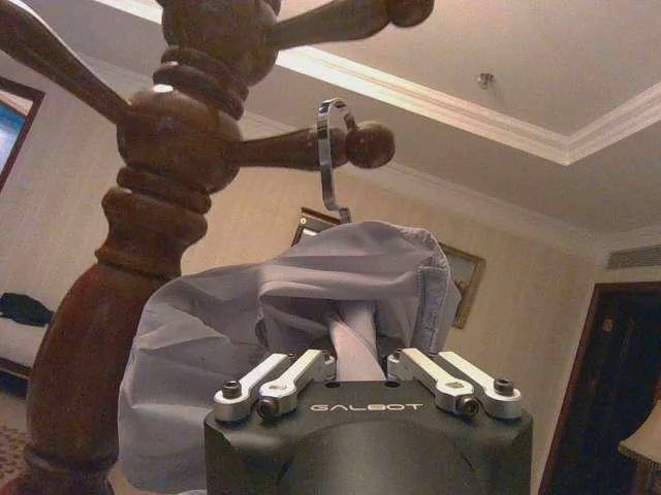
In this image, the depth of the surface at <479, 338> is roughly 3.35 metres.
In this image, the depth of the surface at <32, 118> is roughly 3.34 metres.
In this image, the depth of the surface at <607, 117> is roughly 2.09 metres.
In this image, the depth of the coat stand at <156, 206> is roughly 0.27 metres.
In this image, the depth of the surface at <84, 175> is roughly 3.31 metres.
